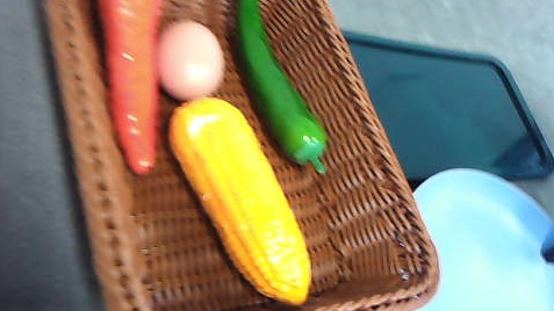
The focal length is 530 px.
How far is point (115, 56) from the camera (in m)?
0.312
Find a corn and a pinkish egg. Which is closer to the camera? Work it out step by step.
Corn: at (215, 143), depth ≈ 30.7 cm
Pinkish egg: at (188, 50), depth ≈ 33.8 cm
Compare the depths: 30.7 < 33.8
Closer: corn
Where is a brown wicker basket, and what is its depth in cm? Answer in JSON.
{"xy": [165, 270], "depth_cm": 30.1}
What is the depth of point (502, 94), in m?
0.605
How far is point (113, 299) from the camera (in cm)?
23.1
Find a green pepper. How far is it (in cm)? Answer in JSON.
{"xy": [294, 128], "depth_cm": 36.1}
